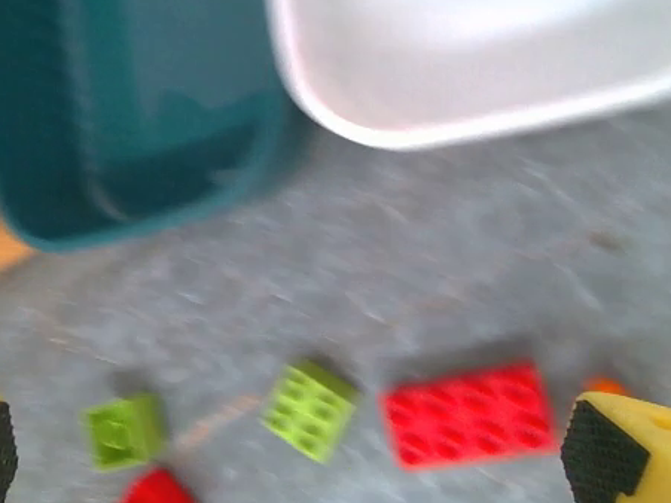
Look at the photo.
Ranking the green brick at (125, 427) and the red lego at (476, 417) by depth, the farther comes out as the green brick.
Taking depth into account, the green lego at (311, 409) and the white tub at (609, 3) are 21 cm apart.
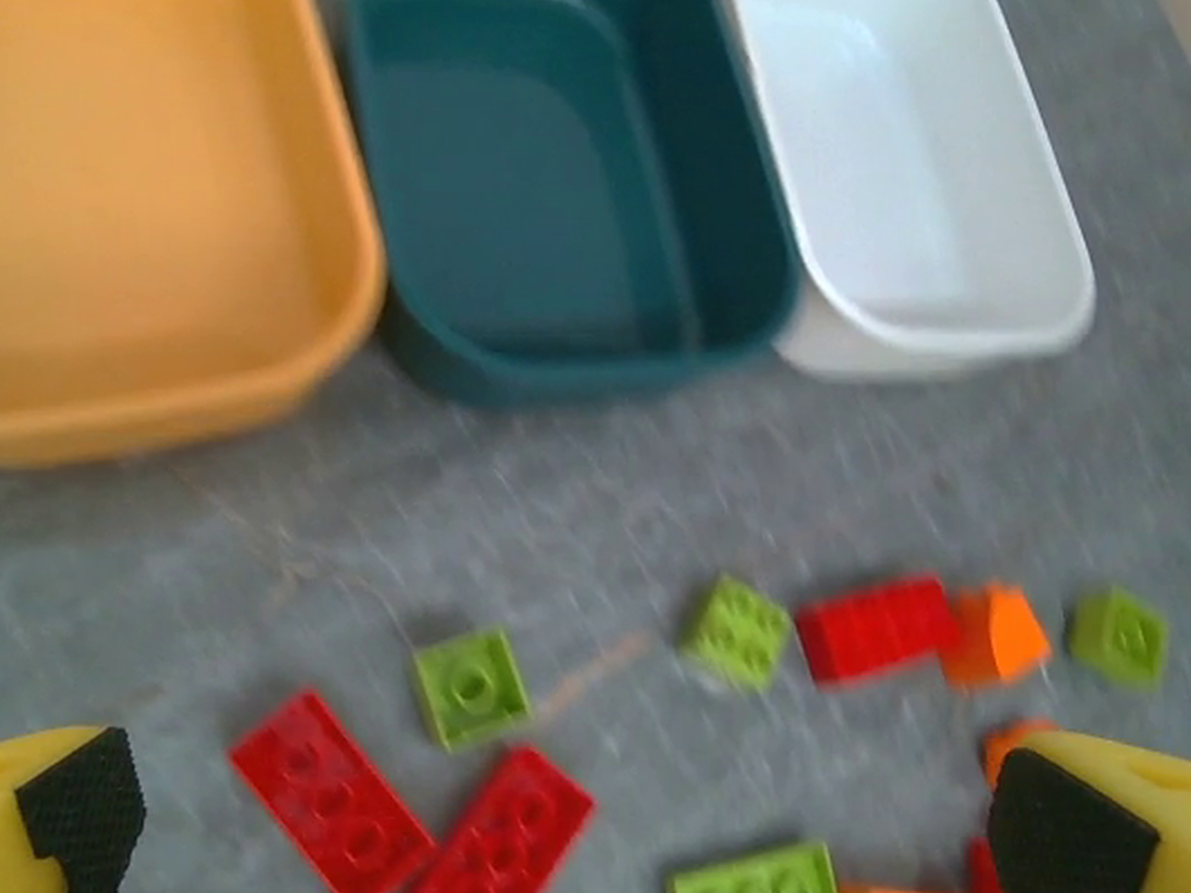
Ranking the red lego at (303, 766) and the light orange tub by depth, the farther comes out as the light orange tub.
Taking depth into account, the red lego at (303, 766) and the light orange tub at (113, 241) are 20 cm apart.
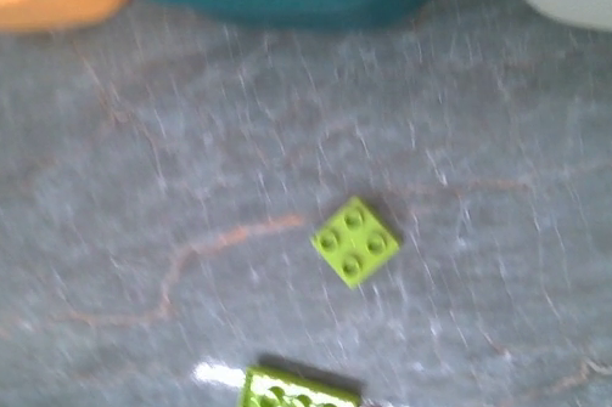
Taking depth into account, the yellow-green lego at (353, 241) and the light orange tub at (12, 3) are 20 cm apart.
